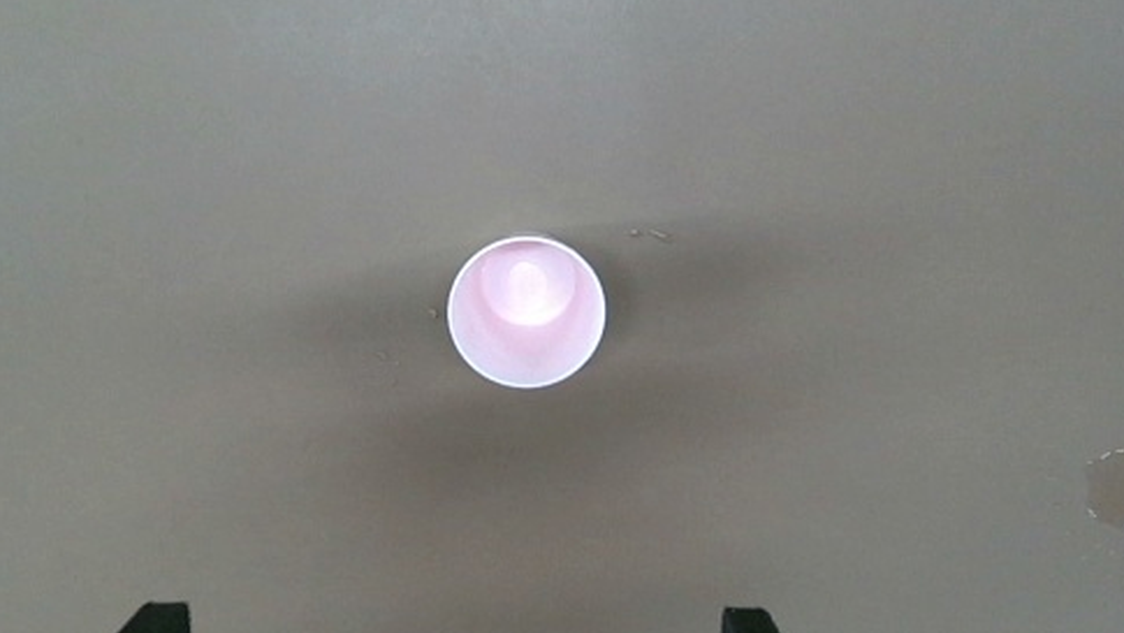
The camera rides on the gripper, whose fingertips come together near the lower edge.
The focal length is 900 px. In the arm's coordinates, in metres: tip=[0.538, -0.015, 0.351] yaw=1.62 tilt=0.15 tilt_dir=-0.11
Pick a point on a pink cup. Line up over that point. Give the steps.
Pink cup: at (527, 307)
Going straight down, the gripper lands at: (513, 248)
Offset right in the image ≈ 0.007 m
Offset up in the image ≈ -0.033 m
Image right, in the arm's axes = (cos(yaw), sin(yaw)) = (cos(1.62), sin(1.62)) = (-0.049, 0.999)
Image up, in the arm's axes = (-sin(yaw), cos(yaw)) = (-0.999, -0.049)
Move = offset right × image right + offset up × image up = 0.007 × (-0.049, 0.999) + (-0.033) × (-0.999, -0.049) = (0.033, 0.009) m
Goal = tip + move = (0.538, -0.015) + (0.033, 0.009) = (0.571, -0.006) m
Length of the move = √(0.033² + 0.009²) = 0.034 m
Lined up already (within 0.02 m)? 0.034 ≥ 0.02, so no
